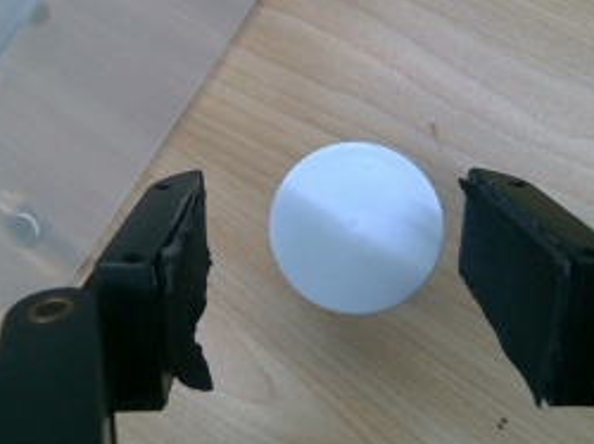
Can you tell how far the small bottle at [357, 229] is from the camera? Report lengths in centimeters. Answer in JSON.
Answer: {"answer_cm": 11.9}
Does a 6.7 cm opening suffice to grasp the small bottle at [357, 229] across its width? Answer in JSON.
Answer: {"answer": true}
